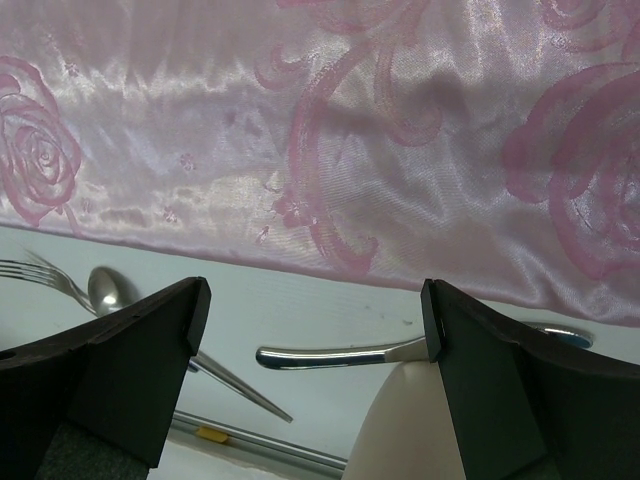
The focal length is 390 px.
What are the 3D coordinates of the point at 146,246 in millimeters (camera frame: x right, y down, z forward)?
(-124, 6, 266)

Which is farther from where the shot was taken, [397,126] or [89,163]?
[89,163]

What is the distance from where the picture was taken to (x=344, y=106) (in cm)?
18.5

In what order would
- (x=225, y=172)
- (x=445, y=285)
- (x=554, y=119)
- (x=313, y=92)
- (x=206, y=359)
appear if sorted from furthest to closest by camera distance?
(x=206, y=359) → (x=225, y=172) → (x=313, y=92) → (x=554, y=119) → (x=445, y=285)

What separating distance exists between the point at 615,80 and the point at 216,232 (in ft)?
0.693

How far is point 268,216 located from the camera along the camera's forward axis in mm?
228

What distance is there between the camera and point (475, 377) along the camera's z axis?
0.333 ft

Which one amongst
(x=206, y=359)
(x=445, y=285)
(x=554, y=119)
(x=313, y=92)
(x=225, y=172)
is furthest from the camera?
(x=206, y=359)

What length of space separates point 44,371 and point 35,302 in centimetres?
39.3

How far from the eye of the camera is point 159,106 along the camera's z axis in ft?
0.710

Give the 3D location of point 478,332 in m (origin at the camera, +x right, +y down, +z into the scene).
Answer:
(0.038, 0.024, 0.099)

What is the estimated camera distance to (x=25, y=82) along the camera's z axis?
0.789ft

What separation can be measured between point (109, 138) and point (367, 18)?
0.559ft

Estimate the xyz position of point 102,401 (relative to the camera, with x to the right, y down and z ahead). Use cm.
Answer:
(-5.0, 3.7, 8.6)

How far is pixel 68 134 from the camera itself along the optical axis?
0.810 ft

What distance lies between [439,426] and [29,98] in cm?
31.3

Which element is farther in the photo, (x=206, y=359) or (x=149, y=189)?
(x=206, y=359)

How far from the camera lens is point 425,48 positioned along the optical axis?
16.3 cm

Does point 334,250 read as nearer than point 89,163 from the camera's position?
Yes

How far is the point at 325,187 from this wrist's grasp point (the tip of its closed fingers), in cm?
7.6

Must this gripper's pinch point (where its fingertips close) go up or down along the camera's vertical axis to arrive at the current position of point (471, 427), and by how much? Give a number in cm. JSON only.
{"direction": "down", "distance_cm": 3.2}

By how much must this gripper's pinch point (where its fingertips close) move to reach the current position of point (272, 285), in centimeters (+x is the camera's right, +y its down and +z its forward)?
(-3.3, 1.4, 11.8)

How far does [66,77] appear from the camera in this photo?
0.228m

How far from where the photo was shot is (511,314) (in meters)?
0.221

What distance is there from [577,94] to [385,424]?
0.183 meters

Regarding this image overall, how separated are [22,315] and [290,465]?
1.025ft

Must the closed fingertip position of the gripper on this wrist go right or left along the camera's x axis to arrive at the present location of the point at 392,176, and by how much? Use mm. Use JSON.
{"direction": "right", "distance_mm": 38}
